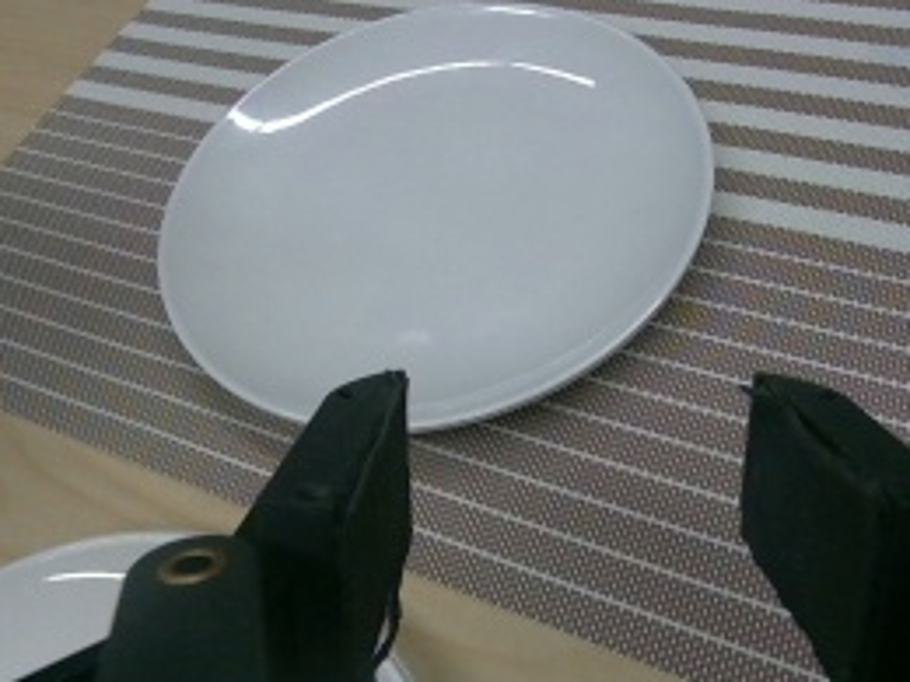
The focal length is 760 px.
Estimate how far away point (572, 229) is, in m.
0.267
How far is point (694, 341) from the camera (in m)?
0.242
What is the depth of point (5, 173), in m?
0.347
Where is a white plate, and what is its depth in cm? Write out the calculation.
Pixel: (439, 211)
Endpoints: (166, 307), (704, 128)
Span in the image = sqrt((704 - 166)^2 + (307 - 128)^2) = 567 px
Actual span ≈ 19.7 cm
Distance from the camera = focal length * actual span / span in the image = 760 * 19.7 / 567 = 26.4 cm
